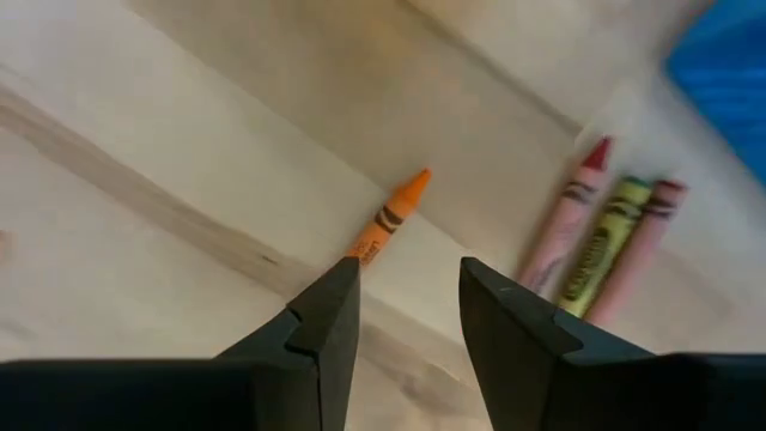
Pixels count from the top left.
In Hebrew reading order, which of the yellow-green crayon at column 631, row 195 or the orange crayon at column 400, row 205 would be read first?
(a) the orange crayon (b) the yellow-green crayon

(b) the yellow-green crayon

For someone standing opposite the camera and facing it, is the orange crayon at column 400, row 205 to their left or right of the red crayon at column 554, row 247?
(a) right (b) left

(a) right

